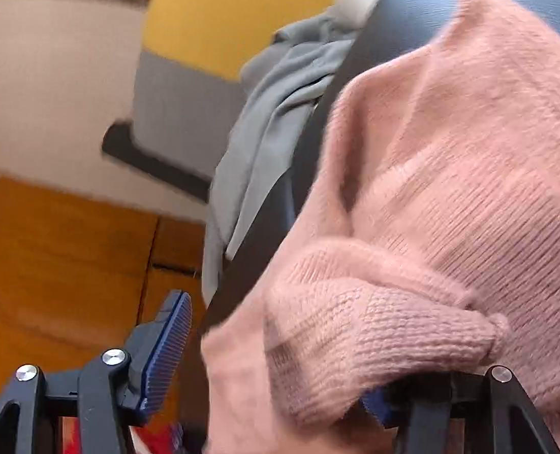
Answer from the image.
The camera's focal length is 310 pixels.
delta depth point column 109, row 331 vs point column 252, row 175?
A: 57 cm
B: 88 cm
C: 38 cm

C

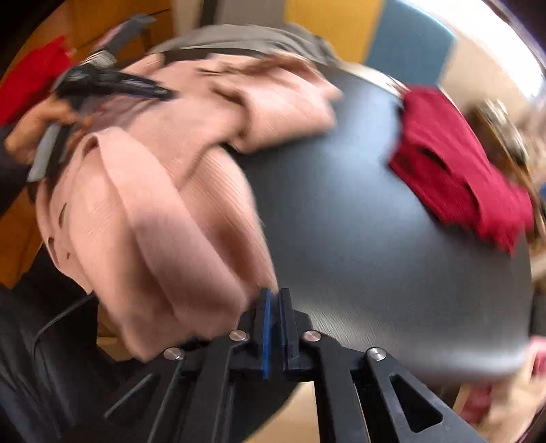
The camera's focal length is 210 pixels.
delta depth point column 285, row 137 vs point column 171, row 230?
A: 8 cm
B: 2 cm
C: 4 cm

A

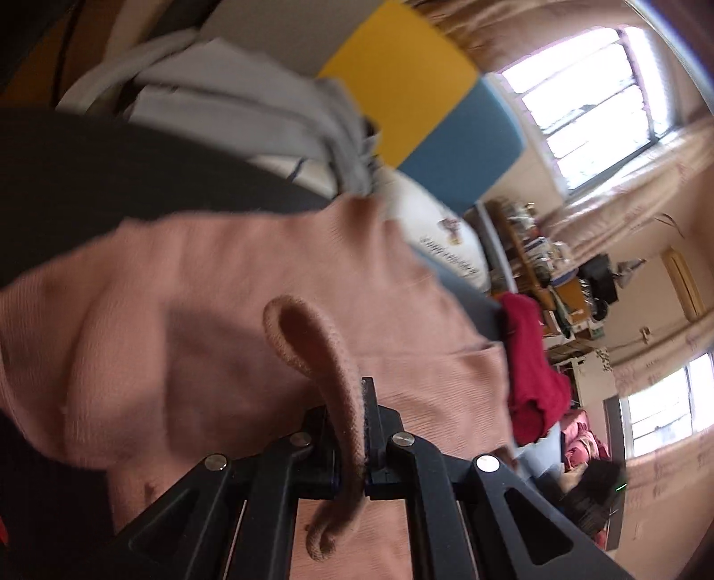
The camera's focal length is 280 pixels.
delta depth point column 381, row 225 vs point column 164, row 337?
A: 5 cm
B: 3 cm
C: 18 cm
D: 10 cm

C

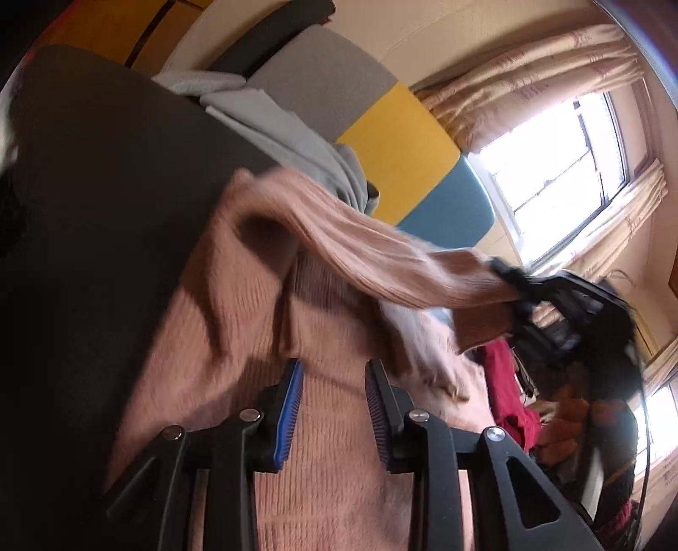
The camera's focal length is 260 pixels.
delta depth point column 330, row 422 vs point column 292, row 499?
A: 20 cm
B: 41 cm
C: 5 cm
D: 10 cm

C

